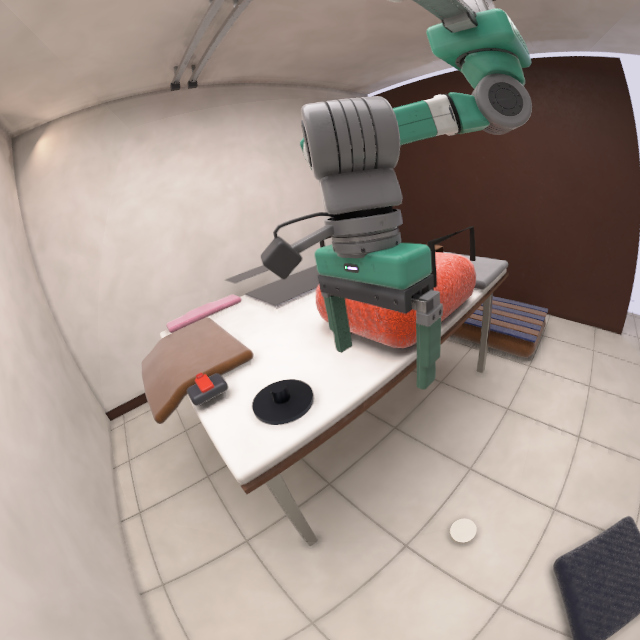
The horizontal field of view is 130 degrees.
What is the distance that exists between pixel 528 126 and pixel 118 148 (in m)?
3.345

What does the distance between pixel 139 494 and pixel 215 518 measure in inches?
23.02

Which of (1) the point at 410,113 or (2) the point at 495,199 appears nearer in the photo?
(1) the point at 410,113

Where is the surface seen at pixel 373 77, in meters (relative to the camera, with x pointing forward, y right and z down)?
(2.234, 0.581, -2.633)

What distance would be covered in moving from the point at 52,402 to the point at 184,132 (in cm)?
218.4

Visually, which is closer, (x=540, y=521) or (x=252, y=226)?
(x=540, y=521)

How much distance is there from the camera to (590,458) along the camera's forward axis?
0.852 metres

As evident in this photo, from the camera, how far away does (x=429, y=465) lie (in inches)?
47.68

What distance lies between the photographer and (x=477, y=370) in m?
1.733

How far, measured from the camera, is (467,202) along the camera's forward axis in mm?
2378

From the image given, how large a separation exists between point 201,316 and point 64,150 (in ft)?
5.883

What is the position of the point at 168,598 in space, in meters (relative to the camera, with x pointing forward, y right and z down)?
(0.673, -0.668, 1.229)

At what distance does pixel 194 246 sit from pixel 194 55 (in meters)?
1.553

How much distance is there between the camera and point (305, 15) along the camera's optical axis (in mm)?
1033

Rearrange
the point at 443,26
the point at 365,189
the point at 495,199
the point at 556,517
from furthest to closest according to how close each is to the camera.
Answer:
the point at 495,199 > the point at 556,517 > the point at 443,26 > the point at 365,189

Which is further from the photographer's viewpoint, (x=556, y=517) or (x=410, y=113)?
(x=556, y=517)

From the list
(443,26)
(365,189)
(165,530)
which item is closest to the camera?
(365,189)

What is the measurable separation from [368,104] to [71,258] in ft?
7.688

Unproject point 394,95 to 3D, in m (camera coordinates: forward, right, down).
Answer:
(2.339, 0.817, -2.463)

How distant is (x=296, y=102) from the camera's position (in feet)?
7.542

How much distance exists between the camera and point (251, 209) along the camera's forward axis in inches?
93.15

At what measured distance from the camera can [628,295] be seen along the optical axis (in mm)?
1361

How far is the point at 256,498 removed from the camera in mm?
1214
